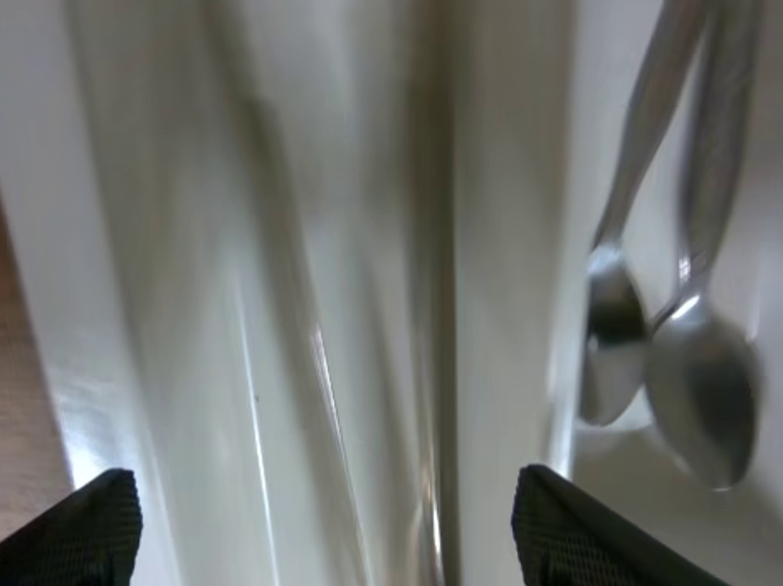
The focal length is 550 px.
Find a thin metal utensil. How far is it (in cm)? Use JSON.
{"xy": [256, 128], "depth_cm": 13.0}
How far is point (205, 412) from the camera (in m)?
0.15
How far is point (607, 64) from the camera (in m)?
0.12
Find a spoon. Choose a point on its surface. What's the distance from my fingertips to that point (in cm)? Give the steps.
Where the fingertips would meet: at (325, 496), depth ≈ 9.5 cm
Spoon: at (701, 360), depth ≈ 14.0 cm
Ahead = object depth - fingertip depth = 14.0 - 9.5 = 4.5 cm
Right of the fingertips ≈ 9.7 cm
Down from the fingertips ≈ -1.9 cm
Straight-line distance = sqrt(ahead^2 + right^2 + down^2) = sqrt(4.5^2 + 9.7^2 + (-1.9)^2) = 10.9 cm
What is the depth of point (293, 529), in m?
0.17
